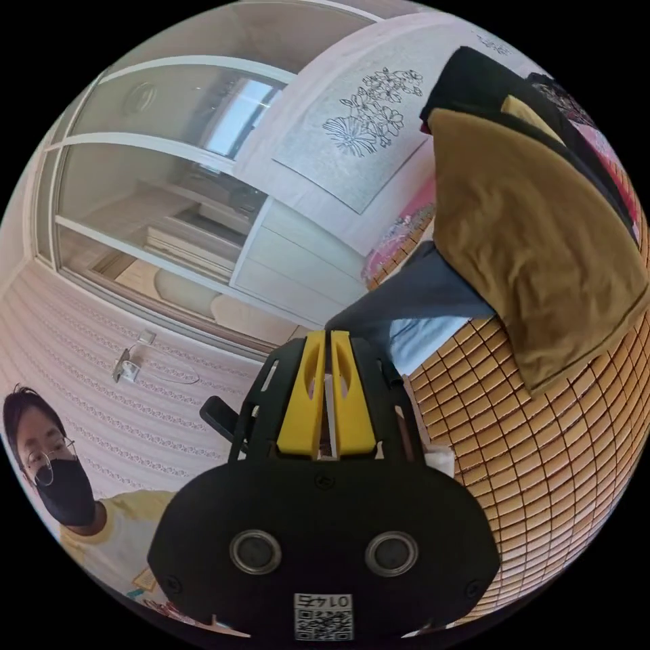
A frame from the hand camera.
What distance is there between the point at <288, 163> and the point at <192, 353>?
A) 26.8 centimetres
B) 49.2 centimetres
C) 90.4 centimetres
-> C
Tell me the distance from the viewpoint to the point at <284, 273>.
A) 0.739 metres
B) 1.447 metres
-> A
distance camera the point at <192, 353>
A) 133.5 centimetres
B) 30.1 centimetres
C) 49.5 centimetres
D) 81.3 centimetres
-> D
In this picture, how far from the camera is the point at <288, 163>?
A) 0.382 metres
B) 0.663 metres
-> A
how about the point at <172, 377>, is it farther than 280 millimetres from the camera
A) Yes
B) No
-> A
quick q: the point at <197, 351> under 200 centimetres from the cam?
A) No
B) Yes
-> B
